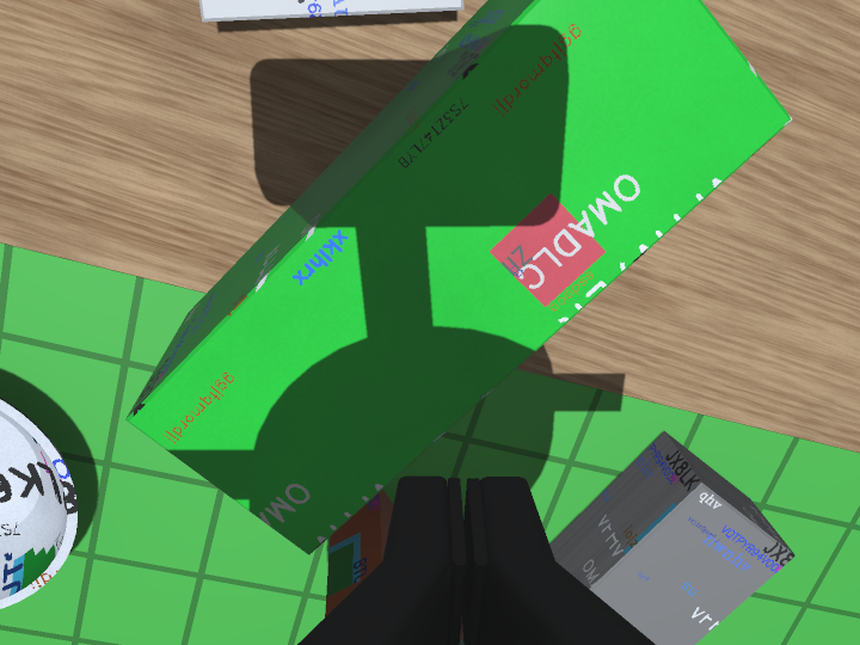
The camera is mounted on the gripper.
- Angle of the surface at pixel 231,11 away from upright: 88°
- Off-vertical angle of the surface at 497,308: 90°
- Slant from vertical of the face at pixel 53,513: 42°
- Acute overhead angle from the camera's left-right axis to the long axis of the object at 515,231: 44°
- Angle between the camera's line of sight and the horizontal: 68°
